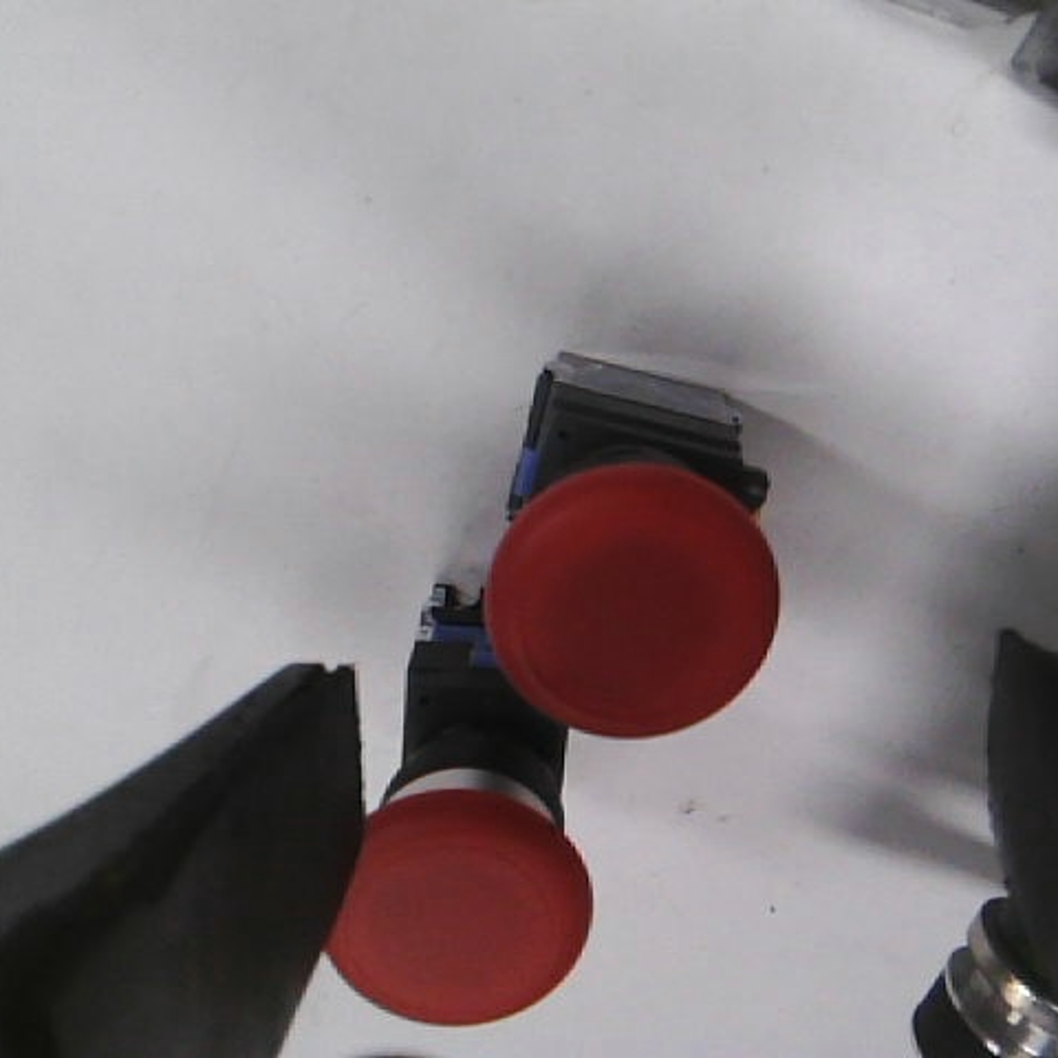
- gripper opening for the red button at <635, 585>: 38 millimetres
